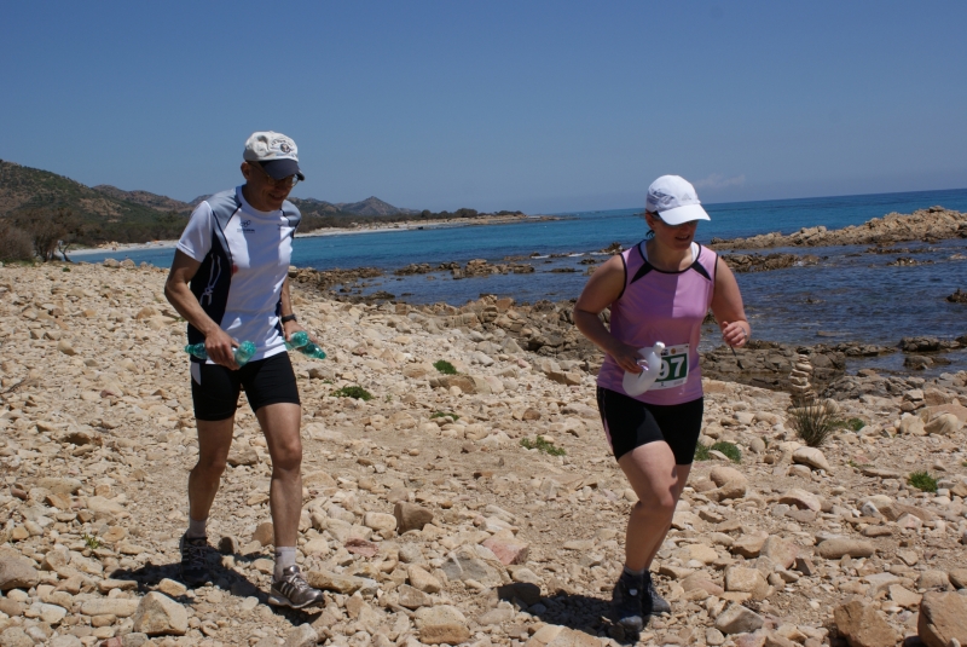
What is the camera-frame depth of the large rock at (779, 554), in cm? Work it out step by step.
Edge pixels: (763, 544), (796, 557)
Actual size parallel to the image plane ≈ 19.5 cm
Size in pixels = sqrt((796 - 763)^2 + (557 - 544)^2) = 35 px
Focal length ≈ 810 px
Distance = focal length * actual size / size in pixels = 810 * 19.5 / 35 = 451.3 cm
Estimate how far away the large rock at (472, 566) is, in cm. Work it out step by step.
Edge pixels: (441, 567), (502, 578)
Actual size parallel to the image plane ≈ 31.9 cm
Size in pixels = sqrt((502 - 441)^2 + (578 - 567)^2) = 62 px
Distance = focal length * actual size / size in pixels = 810 * 31.9 / 62 = 416.8 cm
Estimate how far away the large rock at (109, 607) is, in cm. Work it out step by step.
Edge pixels: (81, 606), (136, 608)
Actual size parallel to the image plane ≈ 23.9 cm
Size in pixels = sqrt((136 - 81)^2 + (608 - 606)^2) = 55 px
Distance = focal length * actual size / size in pixels = 810 * 23.9 / 55 = 352.0 cm
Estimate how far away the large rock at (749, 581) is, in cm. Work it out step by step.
Edge pixels: (725, 573), (768, 587)
Actual size parallel to the image plane ≈ 22.8 cm
Size in pixels = sqrt((768 - 725)^2 + (587 - 573)^2) = 45 px
Distance = focal length * actual size / size in pixels = 810 * 22.8 / 45 = 410.4 cm
